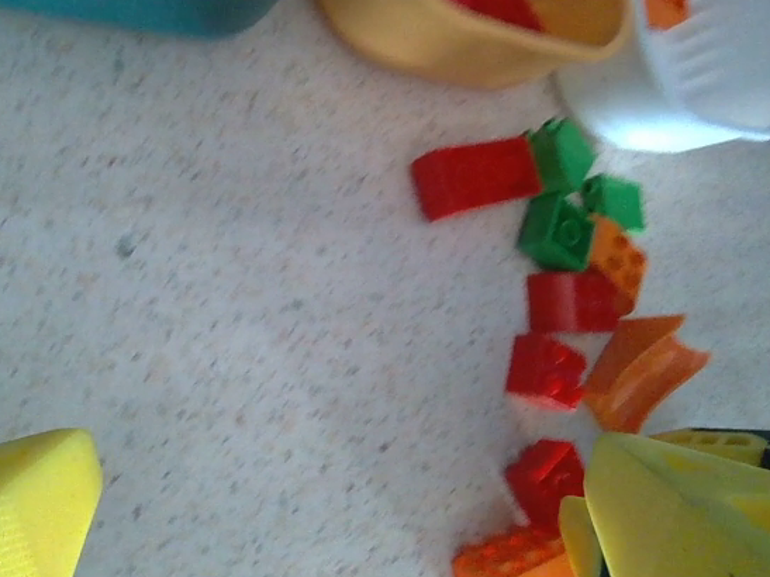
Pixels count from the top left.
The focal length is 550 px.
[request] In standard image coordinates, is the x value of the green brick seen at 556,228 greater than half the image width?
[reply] Yes.
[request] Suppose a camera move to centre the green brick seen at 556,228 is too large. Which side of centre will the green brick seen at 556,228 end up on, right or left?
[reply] Left.
